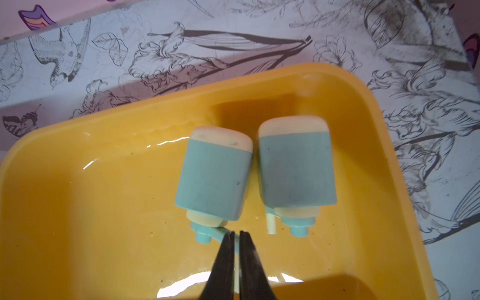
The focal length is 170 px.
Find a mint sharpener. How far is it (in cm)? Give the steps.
Location: (212, 176)
Endpoints: (199, 243), (225, 128)
Span in pixels = sqrt((225 - 199)**2 + (243 - 128)**2) = 118 px
Physical span ~ 8.8 cm
Distance = focal length * physical span / span in pixels = 170 * 8.8 / 118 = 12.7 cm
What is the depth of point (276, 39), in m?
0.224
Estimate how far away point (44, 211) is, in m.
0.188
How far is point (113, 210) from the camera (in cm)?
22.0
